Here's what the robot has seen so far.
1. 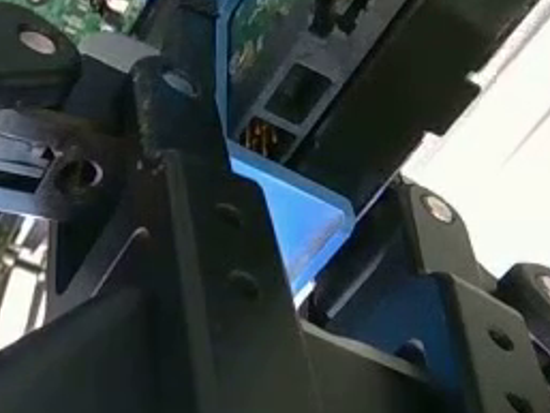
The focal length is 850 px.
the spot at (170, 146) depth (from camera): 102 mm
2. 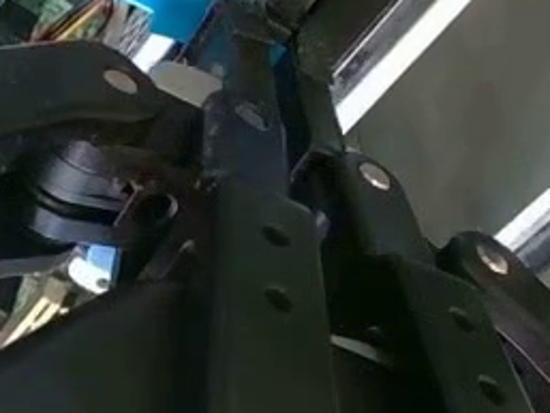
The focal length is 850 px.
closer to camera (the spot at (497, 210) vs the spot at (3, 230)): the spot at (3, 230)
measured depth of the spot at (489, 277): 119 mm
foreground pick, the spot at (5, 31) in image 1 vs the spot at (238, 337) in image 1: the spot at (238, 337) in image 1
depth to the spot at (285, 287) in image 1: 85 mm
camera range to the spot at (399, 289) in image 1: 113 mm
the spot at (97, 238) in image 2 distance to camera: 109 mm
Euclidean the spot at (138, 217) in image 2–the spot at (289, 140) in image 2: 37 mm
